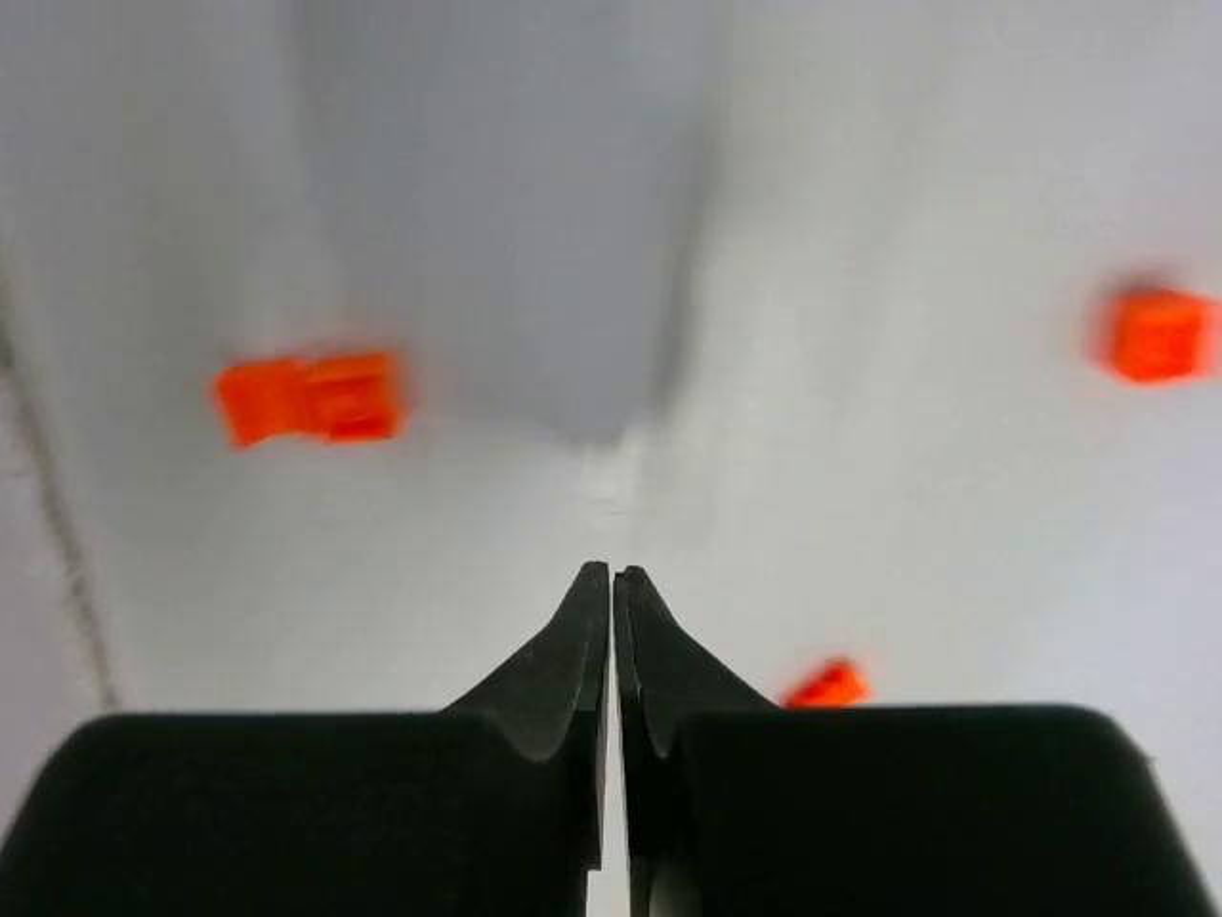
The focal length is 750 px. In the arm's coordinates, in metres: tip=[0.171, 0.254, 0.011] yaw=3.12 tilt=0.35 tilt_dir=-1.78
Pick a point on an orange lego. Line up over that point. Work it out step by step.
Orange lego: pixel (842, 686)
Where the gripper would land: (603, 502)
Offset right in the picture ≈ 0.066 m
Offset up in the picture ≈ -0.063 m
Picture right, in the arm's axes = (cos(yaw), sin(yaw)) = (cos(3.12), sin(3.12)) = (-1.000, 0.022)
Picture up, in the arm's axes = (-sin(yaw), cos(yaw)) = (-0.022, -1.000)
Move = offset right × picture right + offset up × picture up = 0.066 × (-1.000, 0.022) + (-0.063) × (-0.022, -1.000) = (-0.065, 0.064) m
Target = tip + move = (0.171, 0.254) + (-0.065, 0.064) = (0.106, 0.318) m
Distance to move = √((-0.065)² + 0.064²) = 0.091 m
Lined up to begin with (within 0.02 m)? 0.091 ≥ 0.02, so no
